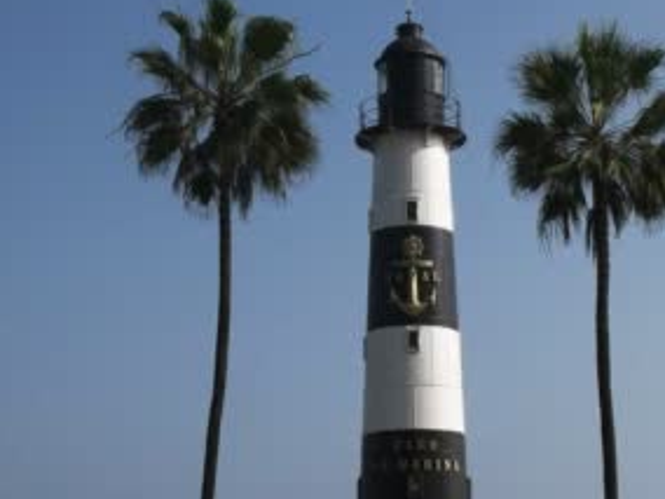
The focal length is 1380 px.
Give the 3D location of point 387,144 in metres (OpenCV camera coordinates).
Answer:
(1.73, -3.31, 43.20)

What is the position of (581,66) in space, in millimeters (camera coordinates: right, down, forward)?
(5952, -4362, 32625)

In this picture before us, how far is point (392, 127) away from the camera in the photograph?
43131mm

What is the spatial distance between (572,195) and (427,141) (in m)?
10.8

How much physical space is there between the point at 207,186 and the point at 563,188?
8.52m

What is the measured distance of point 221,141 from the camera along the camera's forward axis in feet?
105

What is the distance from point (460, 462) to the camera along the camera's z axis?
134 feet

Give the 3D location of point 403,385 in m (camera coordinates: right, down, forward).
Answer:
(2.11, 4.01, 40.56)

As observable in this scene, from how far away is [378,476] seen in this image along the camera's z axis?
4029cm

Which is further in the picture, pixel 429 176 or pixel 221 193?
pixel 429 176

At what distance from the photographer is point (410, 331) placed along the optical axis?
40.9 meters

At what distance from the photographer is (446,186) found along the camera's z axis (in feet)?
141

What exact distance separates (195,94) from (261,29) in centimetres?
218

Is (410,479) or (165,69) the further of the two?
(410,479)

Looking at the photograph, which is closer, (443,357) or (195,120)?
(195,120)

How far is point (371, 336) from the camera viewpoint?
4169 centimetres

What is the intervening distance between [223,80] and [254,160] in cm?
198

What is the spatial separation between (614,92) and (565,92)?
116 centimetres

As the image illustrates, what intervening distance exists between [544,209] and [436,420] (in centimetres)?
951

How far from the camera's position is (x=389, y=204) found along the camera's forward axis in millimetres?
42452

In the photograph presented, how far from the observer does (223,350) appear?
30741 millimetres
